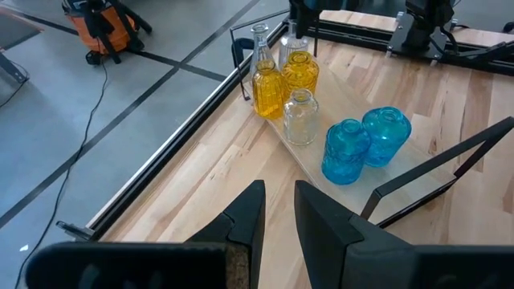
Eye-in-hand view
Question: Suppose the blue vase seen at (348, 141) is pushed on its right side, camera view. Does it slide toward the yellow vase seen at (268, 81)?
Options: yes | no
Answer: yes

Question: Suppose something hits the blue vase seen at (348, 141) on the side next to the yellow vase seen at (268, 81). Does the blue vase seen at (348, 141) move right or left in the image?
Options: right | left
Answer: right

